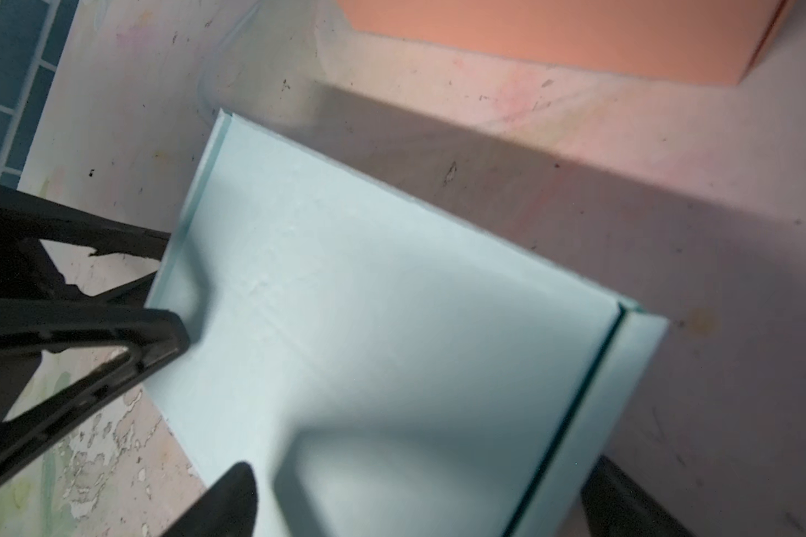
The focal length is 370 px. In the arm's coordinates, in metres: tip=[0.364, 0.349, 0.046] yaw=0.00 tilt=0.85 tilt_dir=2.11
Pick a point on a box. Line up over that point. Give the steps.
Box: pixel (663, 0)
Spot straight below the gripper: (410, 478)
Gap right in the image ≈ 0.067 m
Gap up in the image ≈ 0.101 m
Image right, in the arm's axes = (cos(yaw), sin(yaw)) = (cos(0.00), sin(0.00)) = (1.000, 0.000)
Image up, in the arm's axes = (-sin(yaw), cos(yaw)) = (0.000, 1.000)
Move = gap right × image right + gap up × image up = 0.067 × (1.000, 0.000) + 0.101 × (0.000, 1.000) = (0.067, 0.101) m
New position = tip + move = (0.364, 0.349) + (0.067, 0.101) = (0.431, 0.450) m
Distance to move = √(0.067² + 0.101²) = 0.121 m
Already lined up (within 0.02 m)? 0.121 ≥ 0.02, so no
